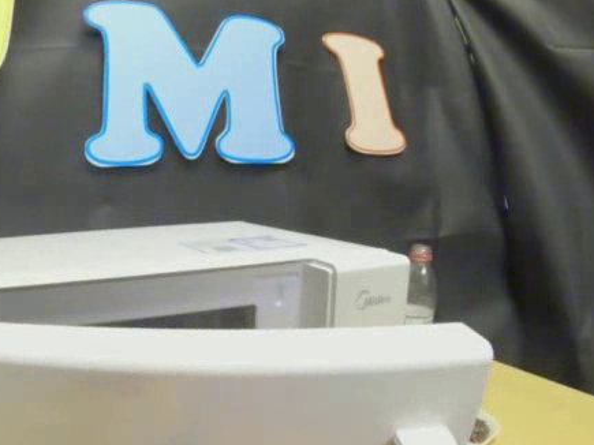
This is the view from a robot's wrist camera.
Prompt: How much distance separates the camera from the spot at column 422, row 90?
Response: approx. 108.5 centimeters

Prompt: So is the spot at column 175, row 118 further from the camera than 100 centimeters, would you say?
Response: no

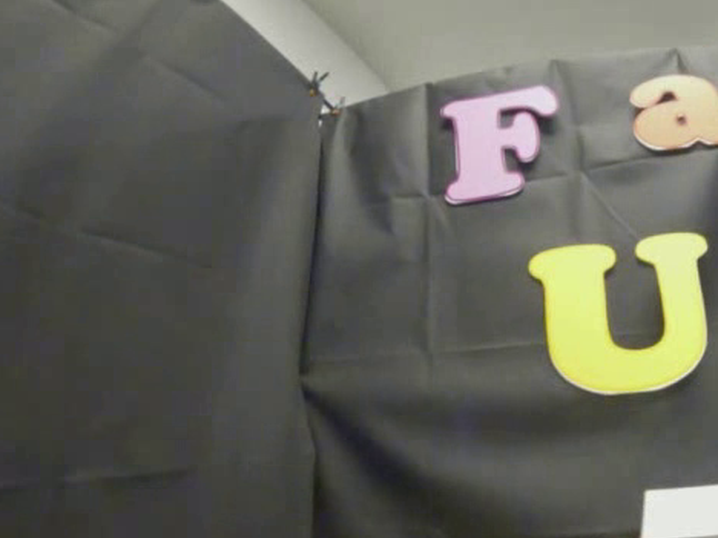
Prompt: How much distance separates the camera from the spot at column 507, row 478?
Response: approx. 79.8 centimeters

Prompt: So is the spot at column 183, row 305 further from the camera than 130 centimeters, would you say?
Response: no

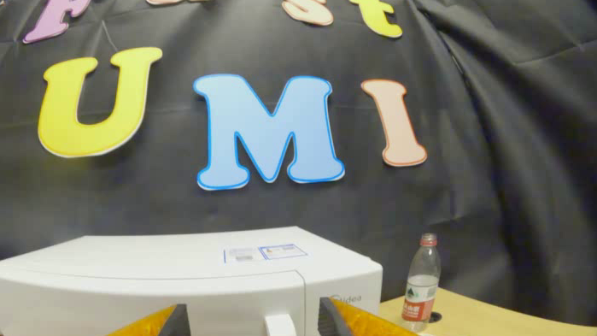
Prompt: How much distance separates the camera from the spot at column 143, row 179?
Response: approx. 53.4 centimeters

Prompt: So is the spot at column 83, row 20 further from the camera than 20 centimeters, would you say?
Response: yes

